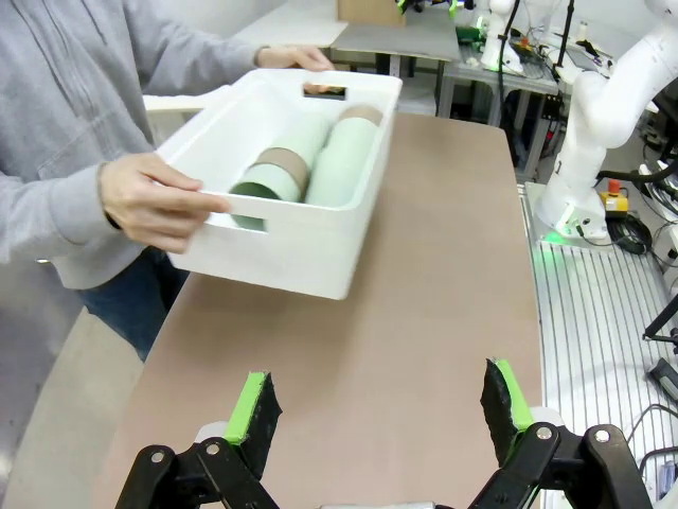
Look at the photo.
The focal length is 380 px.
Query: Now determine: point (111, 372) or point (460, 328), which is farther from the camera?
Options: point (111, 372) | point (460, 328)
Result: point (111, 372)
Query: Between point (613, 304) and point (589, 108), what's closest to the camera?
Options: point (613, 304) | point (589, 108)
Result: point (589, 108)
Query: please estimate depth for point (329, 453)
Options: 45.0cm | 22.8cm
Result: 45.0cm
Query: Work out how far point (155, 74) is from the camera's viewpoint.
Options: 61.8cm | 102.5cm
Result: 61.8cm
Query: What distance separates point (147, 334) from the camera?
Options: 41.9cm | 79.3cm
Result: 79.3cm
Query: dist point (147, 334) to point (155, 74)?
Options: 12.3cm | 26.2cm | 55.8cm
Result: 55.8cm
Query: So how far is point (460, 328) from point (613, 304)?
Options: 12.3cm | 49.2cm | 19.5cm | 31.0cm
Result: 49.2cm
